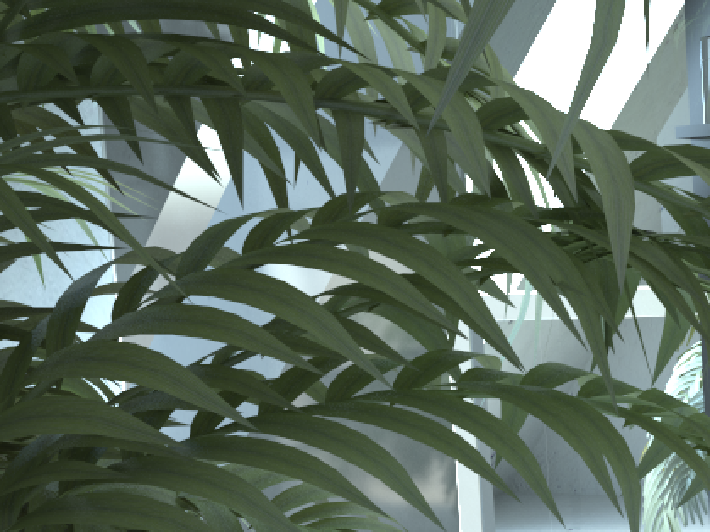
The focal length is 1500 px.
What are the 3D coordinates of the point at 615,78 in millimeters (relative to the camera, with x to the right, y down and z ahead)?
(285, -204, 1648)

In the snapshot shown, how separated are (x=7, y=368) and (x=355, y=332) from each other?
13cm

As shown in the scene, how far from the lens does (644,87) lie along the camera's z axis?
1630 mm

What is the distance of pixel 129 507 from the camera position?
0.49 meters

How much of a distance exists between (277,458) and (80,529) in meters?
0.09

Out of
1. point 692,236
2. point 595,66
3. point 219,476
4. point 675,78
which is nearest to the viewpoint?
point 595,66

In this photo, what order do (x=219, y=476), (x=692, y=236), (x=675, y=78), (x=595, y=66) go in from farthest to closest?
(x=675, y=78) > (x=692, y=236) > (x=219, y=476) > (x=595, y=66)

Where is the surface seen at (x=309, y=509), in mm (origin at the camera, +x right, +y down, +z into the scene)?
(-19, 103, 630)

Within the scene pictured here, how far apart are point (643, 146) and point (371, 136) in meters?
1.33

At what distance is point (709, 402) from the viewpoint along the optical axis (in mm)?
1607

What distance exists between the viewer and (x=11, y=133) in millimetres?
574

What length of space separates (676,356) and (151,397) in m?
1.20

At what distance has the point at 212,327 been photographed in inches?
18.6

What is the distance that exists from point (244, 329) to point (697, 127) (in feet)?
3.96

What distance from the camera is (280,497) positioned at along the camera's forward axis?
631 mm

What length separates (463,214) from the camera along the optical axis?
0.51m

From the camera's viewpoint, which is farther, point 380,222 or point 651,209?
point 651,209

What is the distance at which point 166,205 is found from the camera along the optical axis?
6.57 feet

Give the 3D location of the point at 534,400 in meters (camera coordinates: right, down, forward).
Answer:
(0.06, 0.05, 0.53)

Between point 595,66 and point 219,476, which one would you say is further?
point 219,476

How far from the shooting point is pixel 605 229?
21.1 inches

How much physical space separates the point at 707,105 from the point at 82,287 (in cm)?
116
